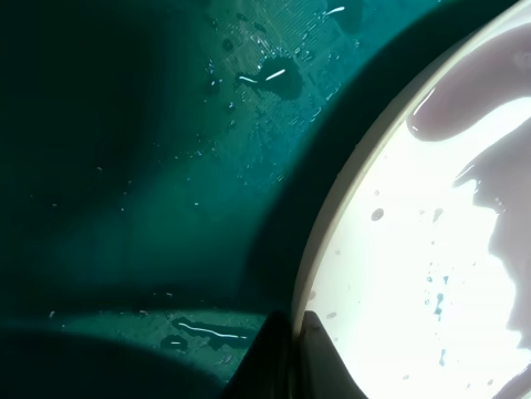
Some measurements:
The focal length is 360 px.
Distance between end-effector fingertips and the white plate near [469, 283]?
7 cm
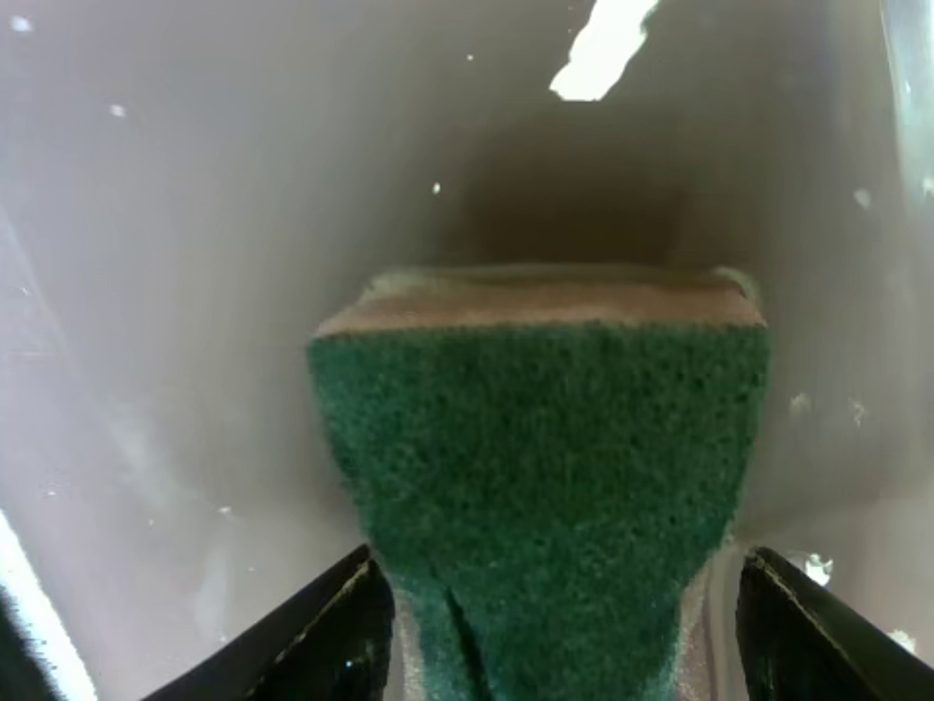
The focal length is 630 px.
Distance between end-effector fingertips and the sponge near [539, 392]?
4 cm
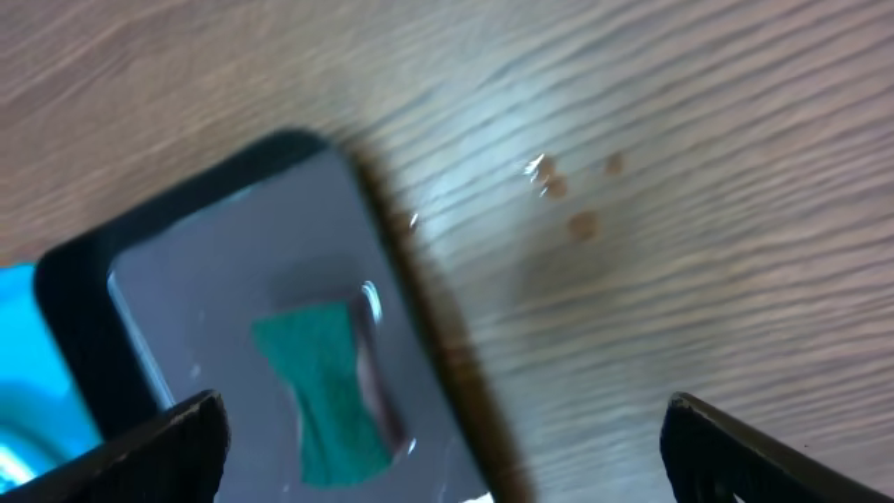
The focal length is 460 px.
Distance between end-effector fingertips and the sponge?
15 cm
